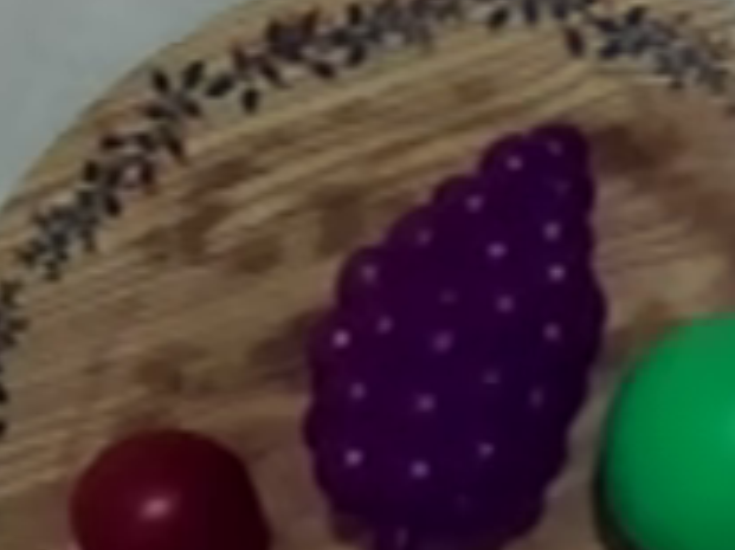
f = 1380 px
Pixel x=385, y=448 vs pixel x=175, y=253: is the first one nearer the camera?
yes
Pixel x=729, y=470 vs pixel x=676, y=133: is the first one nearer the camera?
yes
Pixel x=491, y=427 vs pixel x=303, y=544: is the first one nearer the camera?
yes
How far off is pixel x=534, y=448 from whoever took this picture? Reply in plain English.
About 33.3cm.
